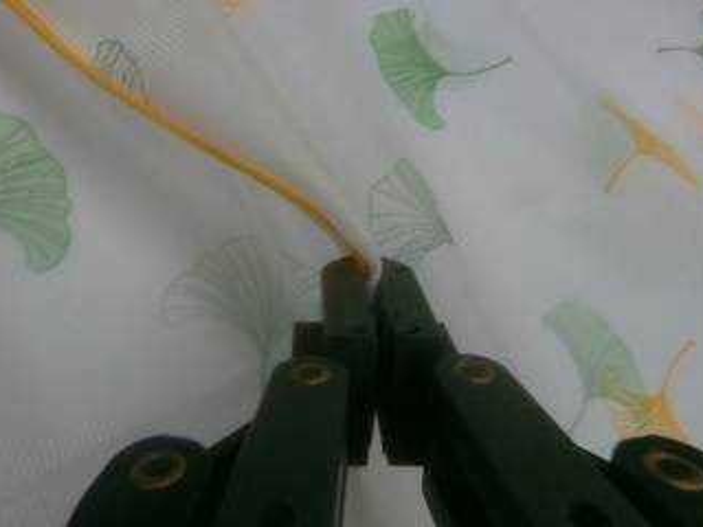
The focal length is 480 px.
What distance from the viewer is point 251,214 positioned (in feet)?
0.453

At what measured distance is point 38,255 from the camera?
0.374 feet

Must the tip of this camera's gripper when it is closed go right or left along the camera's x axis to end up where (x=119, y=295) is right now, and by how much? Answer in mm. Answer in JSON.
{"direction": "left", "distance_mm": 61}

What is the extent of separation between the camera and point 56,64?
130 millimetres

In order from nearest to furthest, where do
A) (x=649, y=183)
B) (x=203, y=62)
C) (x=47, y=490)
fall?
(x=47, y=490), (x=203, y=62), (x=649, y=183)

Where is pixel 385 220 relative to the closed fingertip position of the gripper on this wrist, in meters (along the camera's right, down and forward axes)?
(0.010, -0.021, 0.048)

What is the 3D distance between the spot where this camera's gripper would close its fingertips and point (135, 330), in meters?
0.057

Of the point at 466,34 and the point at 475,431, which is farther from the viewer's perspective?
the point at 466,34

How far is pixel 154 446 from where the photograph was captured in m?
0.058

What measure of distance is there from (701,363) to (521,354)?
9.1cm

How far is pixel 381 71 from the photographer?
181 millimetres

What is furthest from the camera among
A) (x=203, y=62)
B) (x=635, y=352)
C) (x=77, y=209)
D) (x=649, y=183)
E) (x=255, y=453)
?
(x=649, y=183)

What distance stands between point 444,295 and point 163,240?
9.0 cm

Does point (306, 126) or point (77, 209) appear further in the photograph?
point (306, 126)

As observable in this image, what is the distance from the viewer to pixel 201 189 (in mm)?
137

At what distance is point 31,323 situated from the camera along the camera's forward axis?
0.109 metres

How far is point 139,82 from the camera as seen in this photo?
12.6 centimetres

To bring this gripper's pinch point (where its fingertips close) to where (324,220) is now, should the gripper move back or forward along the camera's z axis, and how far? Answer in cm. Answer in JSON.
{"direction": "forward", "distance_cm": 2.7}

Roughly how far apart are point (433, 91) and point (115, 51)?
116 mm

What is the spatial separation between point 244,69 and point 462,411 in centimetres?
13.2

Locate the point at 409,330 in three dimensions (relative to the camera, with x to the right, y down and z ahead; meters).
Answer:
(0.010, 0.011, 0.082)

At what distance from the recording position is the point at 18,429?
0.102 meters

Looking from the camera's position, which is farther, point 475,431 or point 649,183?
point 649,183

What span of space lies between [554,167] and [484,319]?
80 millimetres

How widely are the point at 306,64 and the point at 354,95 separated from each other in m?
0.020

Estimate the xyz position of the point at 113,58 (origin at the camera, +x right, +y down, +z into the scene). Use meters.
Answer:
(-0.064, -0.056, 0.124)

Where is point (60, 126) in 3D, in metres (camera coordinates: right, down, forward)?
(-0.080, -0.038, 0.126)
